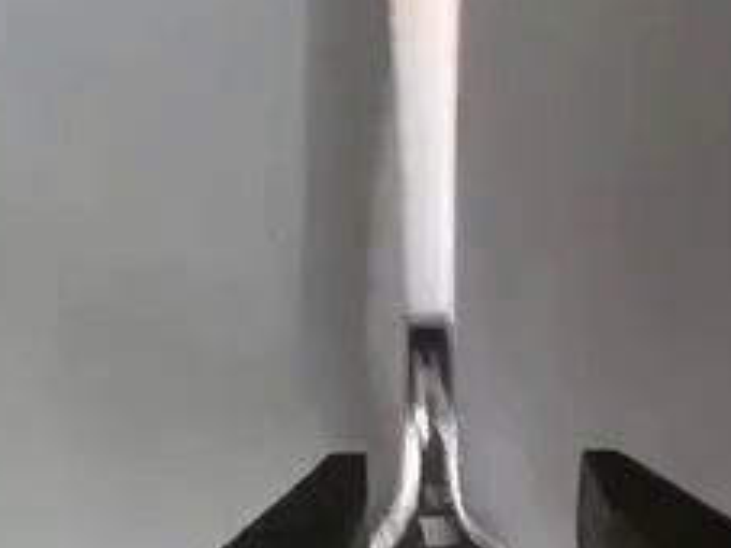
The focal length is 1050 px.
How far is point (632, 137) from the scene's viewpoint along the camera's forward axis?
0.362ft

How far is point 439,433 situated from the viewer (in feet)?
0.40

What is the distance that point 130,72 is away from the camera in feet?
0.35

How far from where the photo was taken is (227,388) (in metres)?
0.12

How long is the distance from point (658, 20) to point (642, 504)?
49 mm

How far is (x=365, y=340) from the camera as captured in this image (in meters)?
0.12

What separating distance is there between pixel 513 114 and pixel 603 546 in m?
0.04

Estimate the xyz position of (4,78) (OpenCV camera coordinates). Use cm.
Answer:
(-3.6, -2.0, 10.6)

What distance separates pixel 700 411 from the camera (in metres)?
0.12

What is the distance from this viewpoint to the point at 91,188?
0.362 ft

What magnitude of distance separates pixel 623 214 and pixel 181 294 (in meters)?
0.05

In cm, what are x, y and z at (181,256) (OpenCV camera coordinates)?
(-2.0, -0.2, 11.3)

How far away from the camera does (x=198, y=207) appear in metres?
0.11

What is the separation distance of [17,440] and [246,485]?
0.088ft

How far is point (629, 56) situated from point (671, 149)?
0.01 metres

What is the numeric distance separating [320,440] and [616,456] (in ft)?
0.12

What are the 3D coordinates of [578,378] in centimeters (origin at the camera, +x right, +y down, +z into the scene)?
(2.4, 1.2, 11.9)

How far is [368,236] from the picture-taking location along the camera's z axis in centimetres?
11.3
